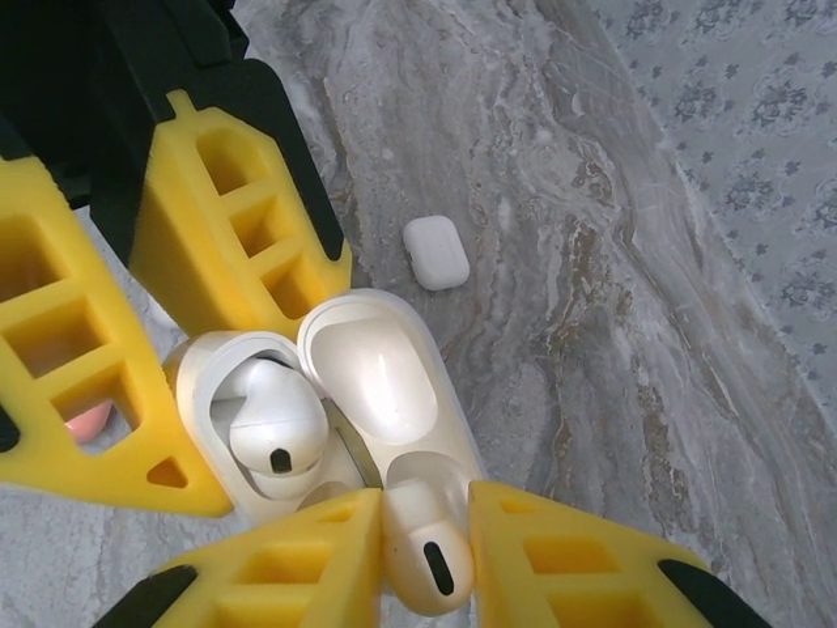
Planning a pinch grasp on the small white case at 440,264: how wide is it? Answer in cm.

roughly 4.2 cm

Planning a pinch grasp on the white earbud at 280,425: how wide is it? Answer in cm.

roughly 1.5 cm

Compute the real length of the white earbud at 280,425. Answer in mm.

around 23 mm

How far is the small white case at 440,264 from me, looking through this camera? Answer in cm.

It's 38.9 cm away.

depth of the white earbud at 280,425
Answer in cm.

It's roughly 7.6 cm from the lens.

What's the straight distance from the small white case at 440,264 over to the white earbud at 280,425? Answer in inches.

They're about 12.6 in apart.

